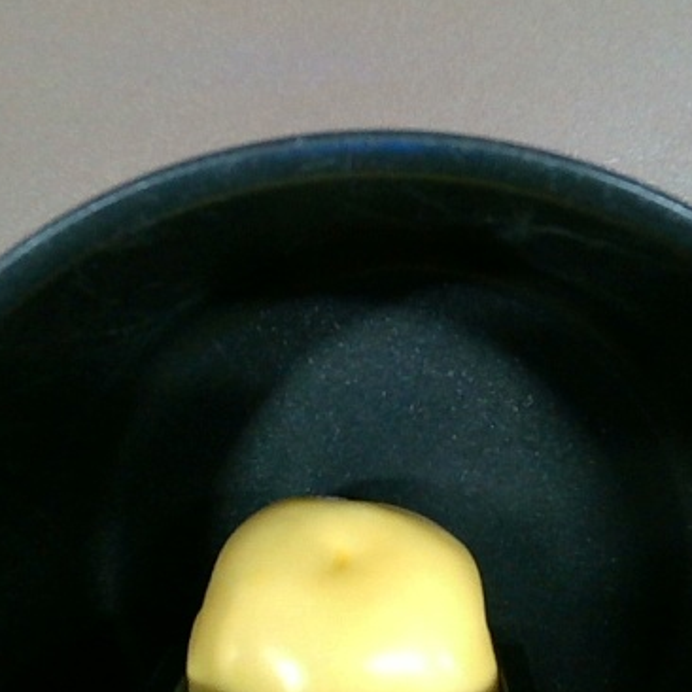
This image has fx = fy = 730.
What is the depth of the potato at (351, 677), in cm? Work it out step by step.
Physical span ≈ 6.1 cm
Opposite edges: (186, 677), (500, 677)
Apparent span = 500 - 186 = 314 px
Depth = focal length · physical span / apparent span = 730 · 6.1 / 314 = 14.2 cm
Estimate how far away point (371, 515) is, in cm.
15.5
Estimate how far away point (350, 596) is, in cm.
14.1
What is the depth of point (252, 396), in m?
0.18
